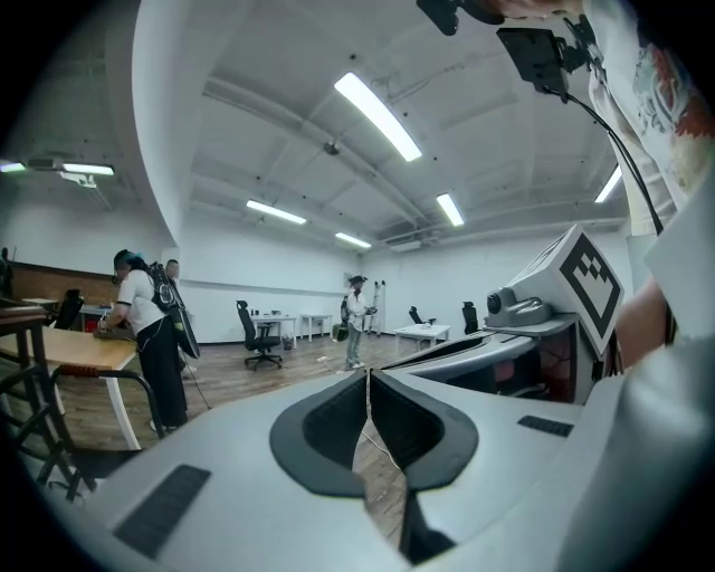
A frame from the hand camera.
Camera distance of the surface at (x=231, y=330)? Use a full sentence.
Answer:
The camera is separated from the surface at (x=231, y=330) by 3.54 m.
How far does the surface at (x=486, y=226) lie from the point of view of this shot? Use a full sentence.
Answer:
Relative to the camera, the surface at (x=486, y=226) sits at a depth of 3.70 m.
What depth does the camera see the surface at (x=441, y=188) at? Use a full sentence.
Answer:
In camera coordinates, the surface at (x=441, y=188) has a depth of 3.23 m.
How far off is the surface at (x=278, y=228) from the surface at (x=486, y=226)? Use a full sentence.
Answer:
In the real scene, the surface at (x=486, y=226) and the surface at (x=278, y=228) are separated by 5.61 m, point to point.
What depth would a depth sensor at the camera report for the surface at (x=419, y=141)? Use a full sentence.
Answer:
The distance between the lens and the surface at (x=419, y=141) is 2.18 m.
